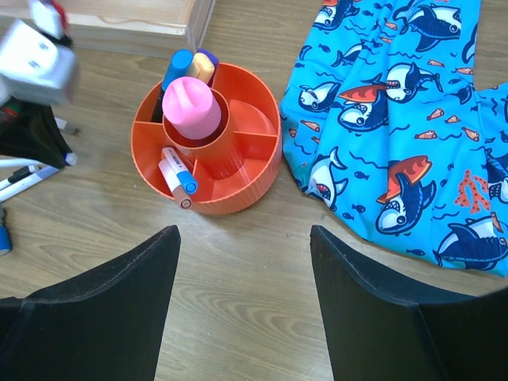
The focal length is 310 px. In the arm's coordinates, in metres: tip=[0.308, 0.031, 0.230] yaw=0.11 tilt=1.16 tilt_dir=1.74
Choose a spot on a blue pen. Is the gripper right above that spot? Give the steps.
Blue pen: at (176, 67)
Where the gripper would land: (274, 261)
Error right in the image ≈ -0.067 m
Error up in the image ≈ 0.148 m
Image right, in the arm's axes = (cos(yaw), sin(yaw)) = (cos(0.11), sin(0.11)) = (0.994, 0.110)
Image up, in the arm's axes = (-sin(yaw), cos(yaw)) = (-0.110, 0.994)
Move = error right · image right + error up · image up = -0.067 · (0.994, 0.110) + 0.148 · (-0.110, 0.994) = (-0.083, 0.140) m
Target = tip + move = (0.308, 0.031) + (-0.083, 0.140) = (0.225, 0.171) m
Distance to move = √((-0.083)² + 0.140²) = 0.163 m
Lined up (within 0.02 m)? 0.163 ≥ 0.02, so no
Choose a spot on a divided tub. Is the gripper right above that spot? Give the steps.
Divided tub: at (238, 198)
Where the gripper would land: (274, 261)
Error right in the image ≈ -0.027 m
Error up in the image ≈ 0.054 m
Image right, in the arm's axes = (cos(yaw), sin(yaw)) = (cos(0.11), sin(0.11)) = (0.994, 0.110)
Image up, in the arm's axes = (-sin(yaw), cos(yaw)) = (-0.110, 0.994)
Move = error right · image right + error up · image up = -0.027 · (0.994, 0.110) + 0.054 · (-0.110, 0.994) = (-0.033, 0.051) m
Target = tip + move = (0.308, 0.031) + (-0.033, 0.051) = (0.275, 0.082) m
Distance to move = √((-0.033)² + 0.051²) = 0.061 m
Lined up (within 0.02 m)? 0.061 ≥ 0.02, so no
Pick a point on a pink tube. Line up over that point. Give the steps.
Pink tube: at (190, 107)
Where the gripper would land: (274, 261)
Error right in the image ≈ -0.050 m
Error up in the image ≈ 0.106 m
Image right, in the arm's axes = (cos(yaw), sin(yaw)) = (cos(0.11), sin(0.11)) = (0.994, 0.110)
Image up, in the arm's axes = (-sin(yaw), cos(yaw)) = (-0.110, 0.994)
Move = error right · image right + error up · image up = -0.050 · (0.994, 0.110) + 0.106 · (-0.110, 0.994) = (-0.061, 0.100) m
Target = tip + move = (0.308, 0.031) + (-0.061, 0.100) = (0.247, 0.131) m
Distance to move = √((-0.061)² + 0.100²) = 0.117 m
Lined up already (within 0.02 m)? 0.117 ≥ 0.02, so no
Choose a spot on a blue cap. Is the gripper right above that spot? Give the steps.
Blue cap: at (189, 182)
Where the gripper would land: (274, 261)
Error right in the image ≈ -0.065 m
Error up in the image ≈ 0.061 m
Image right, in the arm's axes = (cos(yaw), sin(yaw)) = (cos(0.11), sin(0.11)) = (0.994, 0.110)
Image up, in the arm's axes = (-sin(yaw), cos(yaw)) = (-0.110, 0.994)
Move = error right · image right + error up · image up = -0.065 · (0.994, 0.110) + 0.061 · (-0.110, 0.994) = (-0.071, 0.053) m
Target = tip + move = (0.308, 0.031) + (-0.071, 0.053) = (0.237, 0.084) m
Distance to move = √((-0.071)² + 0.053²) = 0.089 m
Lined up (within 0.02 m)? 0.089 ≥ 0.02, so no
